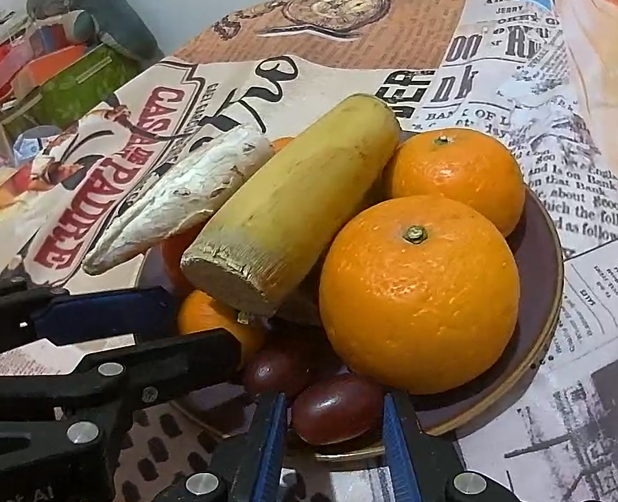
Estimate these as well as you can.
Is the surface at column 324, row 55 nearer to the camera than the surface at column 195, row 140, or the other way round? surface at column 195, row 140
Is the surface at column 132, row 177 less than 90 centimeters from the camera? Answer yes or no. yes
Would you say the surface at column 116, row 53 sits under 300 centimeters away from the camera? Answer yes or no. yes
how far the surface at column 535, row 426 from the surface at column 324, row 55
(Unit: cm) 38.8
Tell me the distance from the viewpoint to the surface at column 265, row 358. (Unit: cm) 14.5
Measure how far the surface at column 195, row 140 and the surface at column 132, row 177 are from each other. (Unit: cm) 6.8
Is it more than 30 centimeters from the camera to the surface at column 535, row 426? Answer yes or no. no
